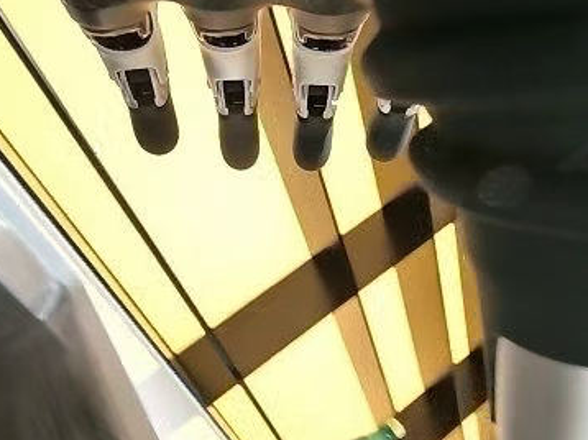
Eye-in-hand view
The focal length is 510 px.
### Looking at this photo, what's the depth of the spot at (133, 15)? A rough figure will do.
About 9 centimetres.

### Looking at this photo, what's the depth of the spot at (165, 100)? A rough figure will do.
About 15 centimetres.

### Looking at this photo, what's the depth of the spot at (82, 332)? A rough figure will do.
About 34 centimetres.

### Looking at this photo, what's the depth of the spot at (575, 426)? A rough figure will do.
About 6 centimetres.

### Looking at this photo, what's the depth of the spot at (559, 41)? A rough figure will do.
About 5 centimetres.

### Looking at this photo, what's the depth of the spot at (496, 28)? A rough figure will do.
About 5 centimetres.

